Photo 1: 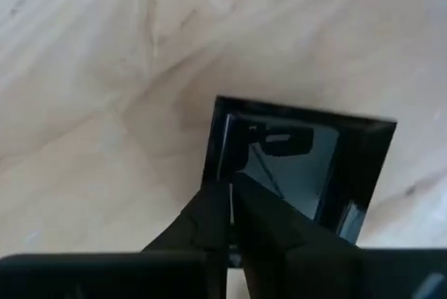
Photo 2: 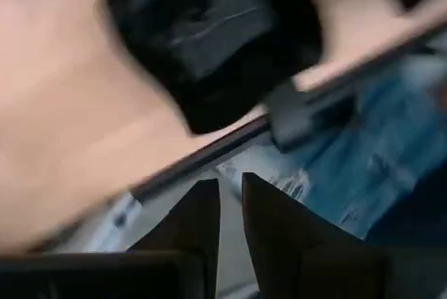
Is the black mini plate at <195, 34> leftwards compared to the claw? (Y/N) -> Y
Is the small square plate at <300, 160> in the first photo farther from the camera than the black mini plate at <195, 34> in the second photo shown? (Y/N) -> N
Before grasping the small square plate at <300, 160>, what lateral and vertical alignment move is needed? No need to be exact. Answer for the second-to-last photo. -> Right 3 cm and up 0 cm
